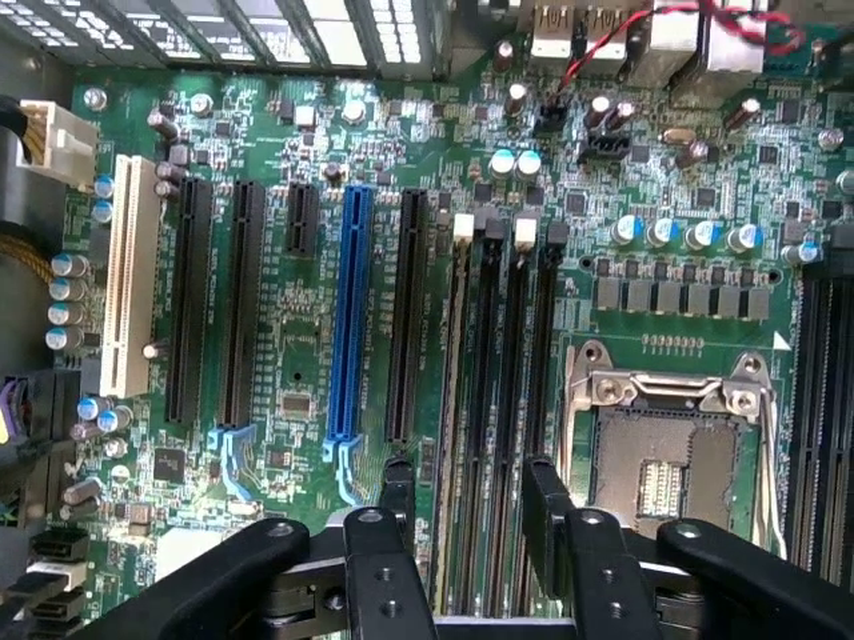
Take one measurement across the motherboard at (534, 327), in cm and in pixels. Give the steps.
Physical span ~ 26.6 cm
Edge pixels: (56, 329), (797, 327)
Span in pixels = sqrt((797 - 56)**2 + (329 - 327)**2) = 741 px
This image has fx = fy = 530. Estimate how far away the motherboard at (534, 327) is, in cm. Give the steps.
Depth = focal length * physical span / span in pixels = 530 * 26.6 / 741 = 19.0 cm
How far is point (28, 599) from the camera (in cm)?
17.9
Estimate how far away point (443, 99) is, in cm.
19.2
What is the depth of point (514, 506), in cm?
18.7
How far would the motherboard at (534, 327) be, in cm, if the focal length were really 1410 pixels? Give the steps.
Depth = focal length * physical span / span in pixels = 1410 * 26.6 / 741 = 50.6 cm
